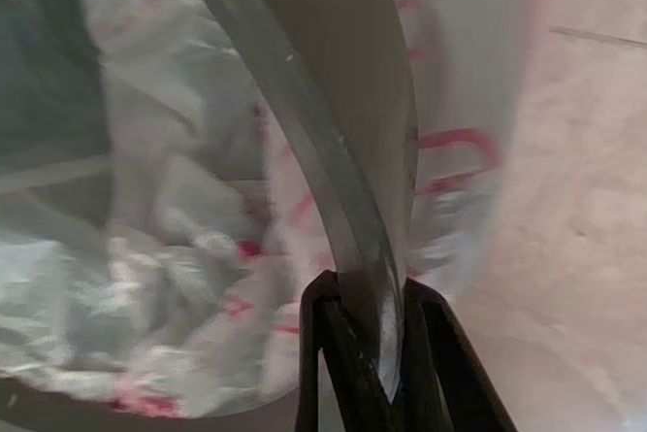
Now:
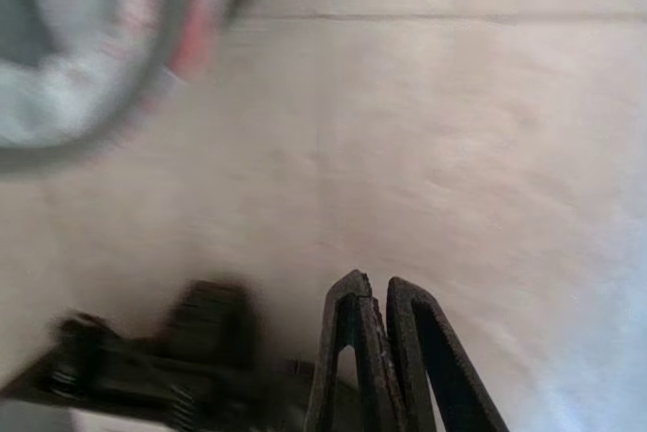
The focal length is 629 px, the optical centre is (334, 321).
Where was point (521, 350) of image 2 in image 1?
[616, 393]
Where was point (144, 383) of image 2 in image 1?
out of view
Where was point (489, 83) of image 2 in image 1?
out of view
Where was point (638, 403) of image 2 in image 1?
out of view
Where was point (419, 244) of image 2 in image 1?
[535, 286]
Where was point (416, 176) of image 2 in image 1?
[557, 222]
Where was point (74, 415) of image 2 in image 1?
out of view
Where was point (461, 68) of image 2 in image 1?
out of view
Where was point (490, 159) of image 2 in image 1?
out of view
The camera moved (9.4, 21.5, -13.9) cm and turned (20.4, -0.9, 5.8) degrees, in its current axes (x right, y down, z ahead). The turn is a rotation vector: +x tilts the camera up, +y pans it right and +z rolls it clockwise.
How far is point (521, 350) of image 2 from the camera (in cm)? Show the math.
Same point in image 1: (616, 393)
Lens distortion: small
Without the rotation = (616, 393) rotated by (-20.4, 0.9, -5.8) degrees = (677, 607)
Shift in y = 607 − 350 = 257 px
Pixels from centre = 607 − 321 = 286 px
Depth = (focal length × move down − pixels from centre × move ahead) / shift = (629 × 21.5 − 286 × (-13.9)) / 257 = (13523.5 − (-3975.4)) / 257 = 17498.9 / 257 = 68.1 cm
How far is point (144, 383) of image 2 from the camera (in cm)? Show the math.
Same point in image 1: out of view, so can't triangulate
Depth ≈ 52.2 cm
